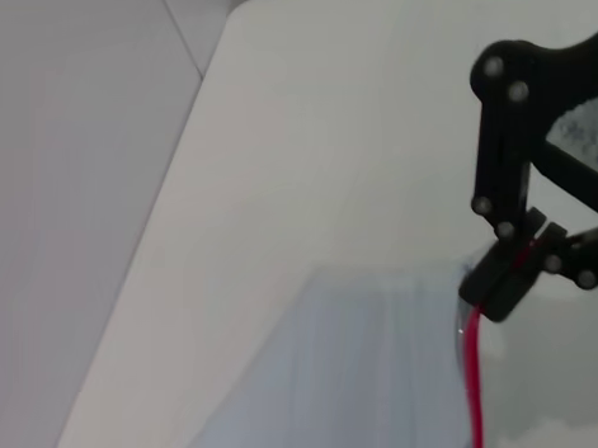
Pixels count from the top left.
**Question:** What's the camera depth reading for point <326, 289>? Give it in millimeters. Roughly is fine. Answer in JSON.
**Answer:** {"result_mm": 468}

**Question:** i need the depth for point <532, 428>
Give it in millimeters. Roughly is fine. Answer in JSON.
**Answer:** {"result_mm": 371}

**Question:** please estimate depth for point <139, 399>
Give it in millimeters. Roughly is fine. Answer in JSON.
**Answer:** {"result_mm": 460}

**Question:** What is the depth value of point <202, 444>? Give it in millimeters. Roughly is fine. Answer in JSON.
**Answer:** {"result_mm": 426}

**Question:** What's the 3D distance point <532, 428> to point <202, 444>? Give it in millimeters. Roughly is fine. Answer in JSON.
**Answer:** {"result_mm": 174}

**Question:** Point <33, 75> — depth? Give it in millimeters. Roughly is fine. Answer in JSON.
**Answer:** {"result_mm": 449}

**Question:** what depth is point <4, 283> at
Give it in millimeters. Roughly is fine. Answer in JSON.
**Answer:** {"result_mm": 418}

